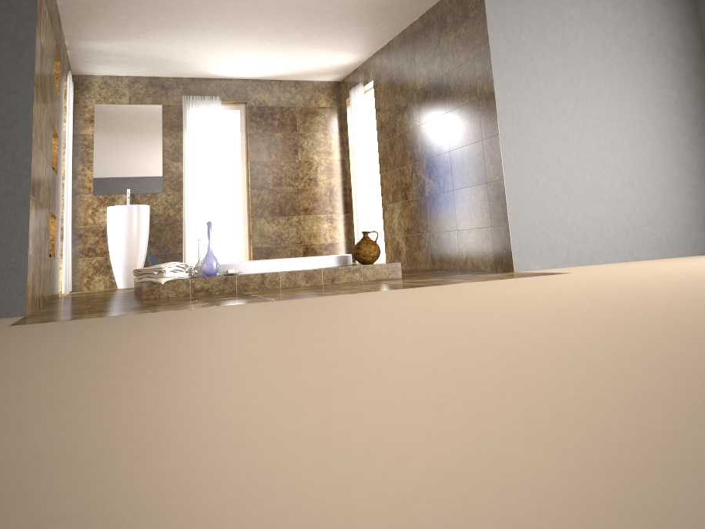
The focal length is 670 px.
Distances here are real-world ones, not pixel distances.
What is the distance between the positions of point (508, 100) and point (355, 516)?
4.94 meters

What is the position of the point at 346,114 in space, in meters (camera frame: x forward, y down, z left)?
(8.64, -1.94, 0.08)

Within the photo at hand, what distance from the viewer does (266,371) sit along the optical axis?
1.60 m

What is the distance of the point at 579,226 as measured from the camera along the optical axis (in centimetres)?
544

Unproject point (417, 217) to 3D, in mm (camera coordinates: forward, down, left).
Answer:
(6800, -470, -659)

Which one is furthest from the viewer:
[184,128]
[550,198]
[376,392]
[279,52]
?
[184,128]

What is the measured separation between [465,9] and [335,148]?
3570 millimetres

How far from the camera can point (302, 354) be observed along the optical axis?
182cm

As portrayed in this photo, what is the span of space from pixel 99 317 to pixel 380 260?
209 inches

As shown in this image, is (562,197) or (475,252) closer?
(562,197)

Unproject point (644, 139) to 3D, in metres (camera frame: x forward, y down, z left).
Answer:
(5.69, -1.07, -2.54)

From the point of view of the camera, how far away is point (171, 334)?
2519 millimetres

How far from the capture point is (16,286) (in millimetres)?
4128

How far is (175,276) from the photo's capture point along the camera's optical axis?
5.05 metres

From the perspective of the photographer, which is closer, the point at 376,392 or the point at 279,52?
the point at 376,392

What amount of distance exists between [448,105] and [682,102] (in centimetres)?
213

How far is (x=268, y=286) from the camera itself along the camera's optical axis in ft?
17.2

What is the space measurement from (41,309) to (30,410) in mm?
3665

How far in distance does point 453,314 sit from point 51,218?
467 centimetres

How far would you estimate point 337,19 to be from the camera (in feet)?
20.7

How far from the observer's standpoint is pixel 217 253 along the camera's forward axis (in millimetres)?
8248

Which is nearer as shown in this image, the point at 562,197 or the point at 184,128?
the point at 562,197

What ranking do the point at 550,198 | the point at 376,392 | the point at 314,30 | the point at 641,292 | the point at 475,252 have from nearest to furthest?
the point at 376,392
the point at 641,292
the point at 550,198
the point at 475,252
the point at 314,30
